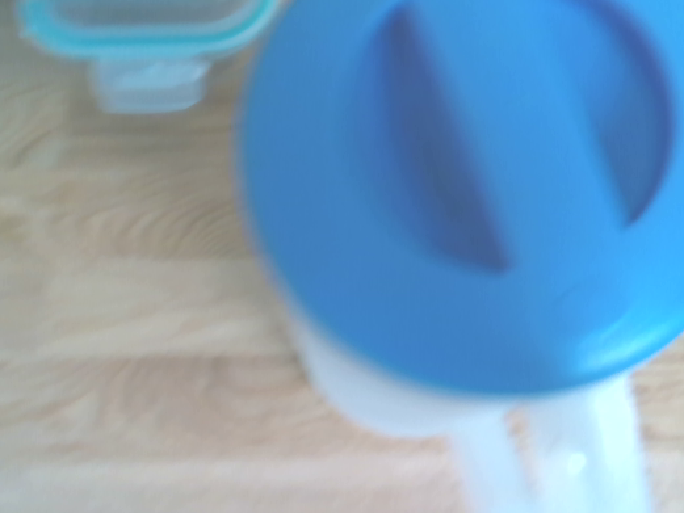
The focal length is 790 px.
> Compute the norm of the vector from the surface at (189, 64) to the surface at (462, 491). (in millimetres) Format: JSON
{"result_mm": 261}
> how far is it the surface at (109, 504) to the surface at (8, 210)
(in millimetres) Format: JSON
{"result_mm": 163}
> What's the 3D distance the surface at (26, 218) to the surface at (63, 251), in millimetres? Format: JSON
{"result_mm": 28}
